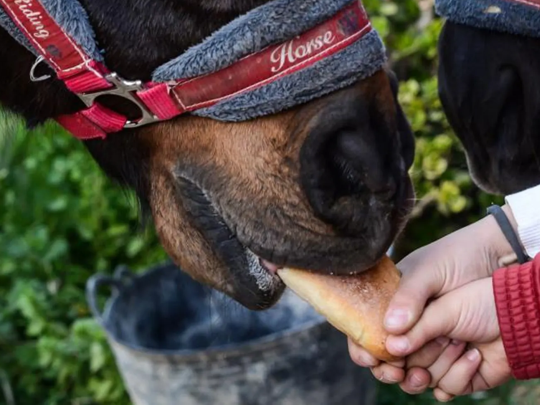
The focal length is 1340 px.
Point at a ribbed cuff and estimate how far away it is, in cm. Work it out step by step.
Location: (521, 322)
Opposite edges: (508, 267), (532, 378)
Apparent size = √((532 - 508)² + (378 - 267)²) = 114 px
True size ≈ 8.7 cm
Depth = focal length × true size / apparent size = 1340 × 8.7 / 114 = 102.3 cm
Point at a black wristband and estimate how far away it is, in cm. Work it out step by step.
Location: (508, 232)
Opposite edges: (493, 205), (526, 261)
Apparent size = √((526 - 493)² + (261 - 205)²) = 65 px
True size ≈ 5.5 cm
Depth = focal length × true size / apparent size = 1340 × 5.5 / 65 = 113.4 cm
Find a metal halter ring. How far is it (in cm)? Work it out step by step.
Location: (126, 94)
Opposite edges: (79, 94), (159, 118)
Apparent size = √((159 - 79)² + (118 - 94)²) = 84 px
True size ≈ 6.7 cm
Depth = focal length × true size / apparent size = 1340 × 6.7 / 84 = 106.9 cm
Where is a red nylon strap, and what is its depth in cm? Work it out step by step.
Location: (275, 60)
Opposite edges: (179, 103), (368, 20)
Apparent size = √((368 - 179)² + (103 - 20)²) = 206 px
True size ≈ 16.0 cm
Depth = focal length × true size / apparent size = 1340 × 16.0 / 206 = 104.1 cm
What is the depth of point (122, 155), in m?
1.13
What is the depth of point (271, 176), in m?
1.04
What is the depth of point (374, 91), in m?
1.05
